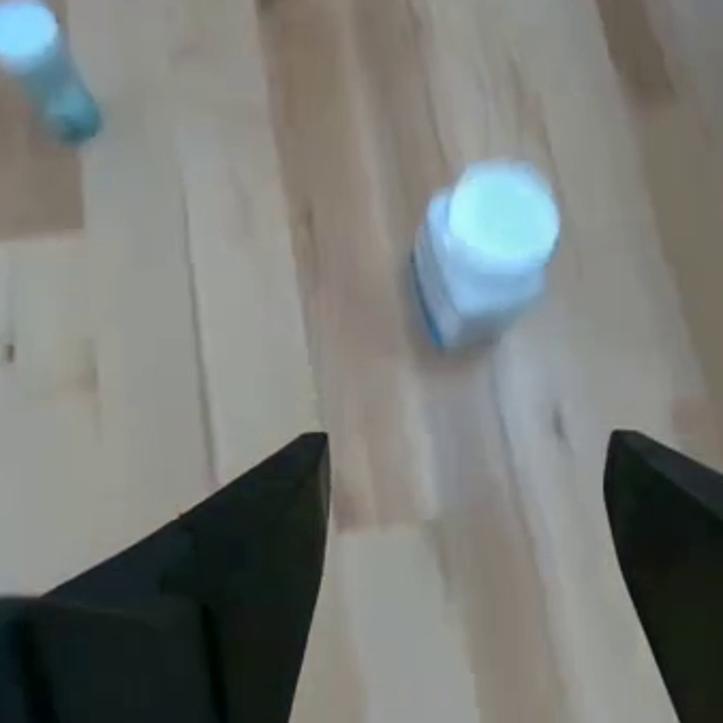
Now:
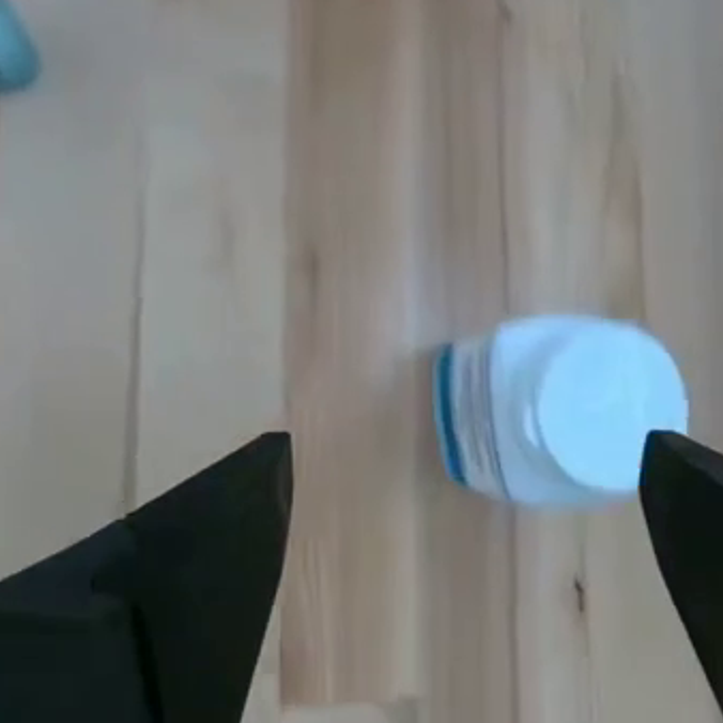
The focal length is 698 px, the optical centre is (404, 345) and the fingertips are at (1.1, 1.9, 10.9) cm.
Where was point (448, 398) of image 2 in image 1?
[418, 282]
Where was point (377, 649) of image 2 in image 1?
[404, 480]
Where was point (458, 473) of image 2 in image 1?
[435, 333]
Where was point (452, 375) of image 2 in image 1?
[417, 266]
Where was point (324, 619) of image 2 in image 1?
[360, 464]
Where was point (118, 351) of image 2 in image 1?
[181, 298]
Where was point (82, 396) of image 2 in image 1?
[161, 333]
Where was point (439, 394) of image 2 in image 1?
[414, 286]
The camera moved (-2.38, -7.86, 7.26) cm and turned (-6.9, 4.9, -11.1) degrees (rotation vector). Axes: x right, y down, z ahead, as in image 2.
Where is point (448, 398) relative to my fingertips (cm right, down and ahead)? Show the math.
In image 1: (418, 282)
Lens distortion: small
With the camera's turn undone = (418, 282) rotated by (6.9, -4.9, 11.1) degrees = (379, 194)
Parallax in y = 194 - 398 = -204 px
Pixels from centre = 194 - 345 = -151 px
Depth = (focal length * move down - pixels from centre * move ahead) / parallax = (698 * (-7.86) - (-151) * 7.26) / (-204) = (-5486.28 - (-1096.26)) / (-204) = -4390.02 / (-204) = 21.5 cm
Right of the camera = (x - centre x) * depth / focal length = (448 - 404) * 21.5 / 698 = 1.4 cm
Down from the camera = (y - centre y) * depth / focal length = (398 - 345) * 21.5 / 698 = 1.6 cm
Offset = (right, down, depth) - fingertips = (1.4, 1.6, 21.5) - (1.1, 1.9, 10.9) = (0.3, -0.3, 10.6) cm
Between the fingers? no
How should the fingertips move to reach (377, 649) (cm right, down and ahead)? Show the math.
In image 1: (404, 480)
Lens distortion: small
With the camera's turn undone = (404, 480) rotated by (6.9, -4.9, 11.1) degrees = (327, 387)
Parallax in y = 387 - 649 = -262 px
Pixels from centre = 387 - 345 = 42 px
Depth = (focal length * move down - pixels from centre * move ahead) / parallax = (698 * (-7.86) - 42 * 7.26) / (-262) = (-5486.28 - 304.92) / (-262) = -5791.2 / (-262) = 22.1 cm
Right of the camera = (x - centre x) * depth / focal length = (377 - 404) * 22.1 / 698 = -0.9 cm
Down from the camera = (y - centre y) * depth / focal length = (649 - 345) * 22.1 / 698 = 9.6 cm
Offset = (right, down, depth) - fingertips = (-0.9, 9.6, 22.1) - (1.1, 1.9, 10.9) = (-2.0, 7.7, 11.2) cm
Between the fingers? no
